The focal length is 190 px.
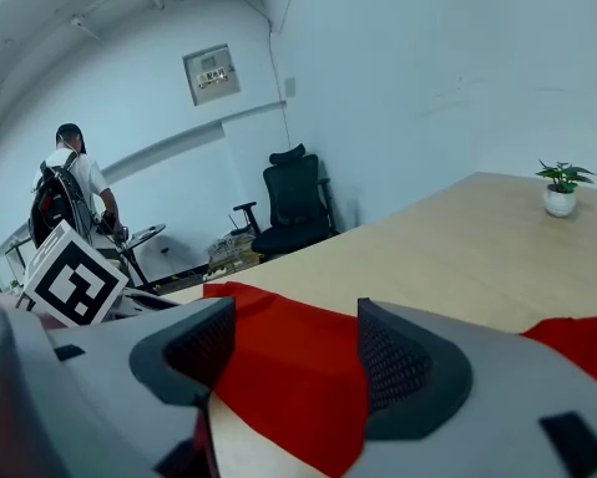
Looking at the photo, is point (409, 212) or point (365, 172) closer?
point (409, 212)

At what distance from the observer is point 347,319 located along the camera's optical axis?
18.7 cm

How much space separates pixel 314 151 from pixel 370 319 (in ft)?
5.515

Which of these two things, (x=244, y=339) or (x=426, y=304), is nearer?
(x=426, y=304)

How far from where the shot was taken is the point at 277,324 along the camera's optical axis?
21.6 cm

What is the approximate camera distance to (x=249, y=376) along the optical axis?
160 millimetres

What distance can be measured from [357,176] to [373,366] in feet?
3.936

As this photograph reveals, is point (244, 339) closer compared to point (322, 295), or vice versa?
point (244, 339)

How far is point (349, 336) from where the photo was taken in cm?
17.5

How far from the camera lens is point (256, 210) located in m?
1.856

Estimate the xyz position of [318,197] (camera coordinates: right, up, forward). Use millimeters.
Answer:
(163, 333, 1488)

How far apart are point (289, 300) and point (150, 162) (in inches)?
80.56

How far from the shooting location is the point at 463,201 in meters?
0.328

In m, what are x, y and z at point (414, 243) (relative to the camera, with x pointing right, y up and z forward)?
(0.182, -0.011, 0.275)

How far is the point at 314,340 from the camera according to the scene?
185 millimetres

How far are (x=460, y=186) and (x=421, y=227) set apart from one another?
0.250 m

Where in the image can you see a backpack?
(65,191)

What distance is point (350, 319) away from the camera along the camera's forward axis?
18.6cm
